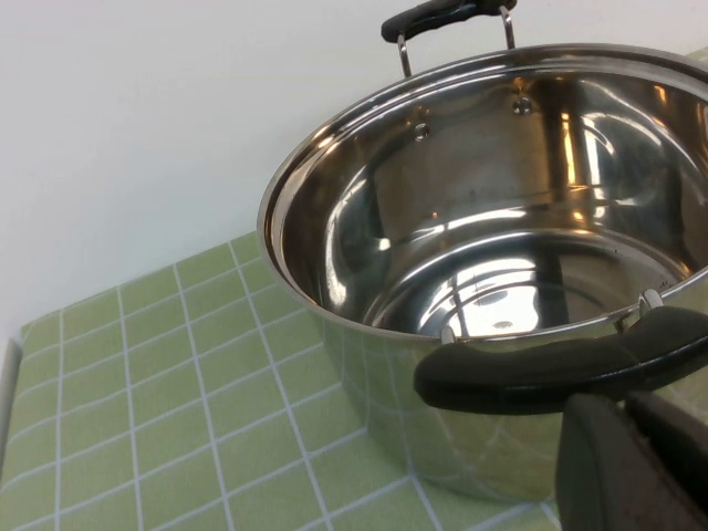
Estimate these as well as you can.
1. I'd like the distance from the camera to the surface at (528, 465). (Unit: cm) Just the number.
28.8
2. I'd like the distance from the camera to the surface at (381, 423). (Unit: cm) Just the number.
33.0
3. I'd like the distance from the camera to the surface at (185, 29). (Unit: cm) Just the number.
46.7
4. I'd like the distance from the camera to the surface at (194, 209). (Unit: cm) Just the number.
55.4
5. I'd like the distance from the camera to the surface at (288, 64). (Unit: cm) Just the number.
50.1
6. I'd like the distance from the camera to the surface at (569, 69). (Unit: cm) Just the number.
37.4
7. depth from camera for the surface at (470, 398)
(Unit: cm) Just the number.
19.4
